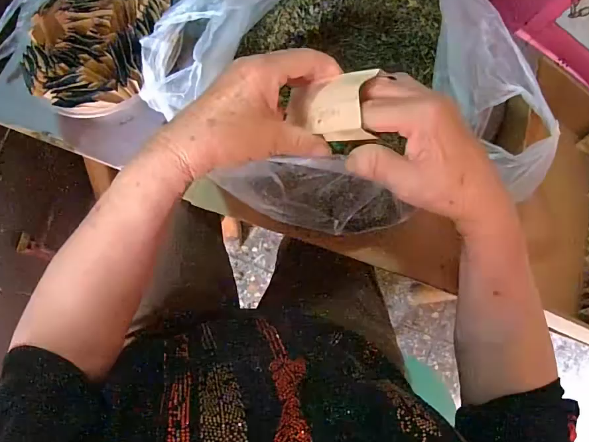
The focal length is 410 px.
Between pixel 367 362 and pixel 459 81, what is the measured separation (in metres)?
0.30

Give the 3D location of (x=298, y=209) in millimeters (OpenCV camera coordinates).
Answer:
(3, -10, 379)

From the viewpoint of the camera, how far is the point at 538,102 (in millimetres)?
315

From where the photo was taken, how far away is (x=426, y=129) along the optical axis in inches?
9.29

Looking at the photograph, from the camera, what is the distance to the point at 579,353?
1.06 m

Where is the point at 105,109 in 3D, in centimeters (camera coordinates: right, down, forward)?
(-18.4, -10.9, 35.5)

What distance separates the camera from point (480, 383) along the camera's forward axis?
11.55 inches

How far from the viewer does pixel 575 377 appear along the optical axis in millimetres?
1071

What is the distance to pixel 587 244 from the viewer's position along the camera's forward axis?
0.49m

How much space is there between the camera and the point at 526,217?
46.9 cm

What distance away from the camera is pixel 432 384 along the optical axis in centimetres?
53.6

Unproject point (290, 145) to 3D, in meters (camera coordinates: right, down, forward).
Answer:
(-0.003, -0.054, 0.288)

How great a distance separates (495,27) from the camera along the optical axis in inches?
12.52
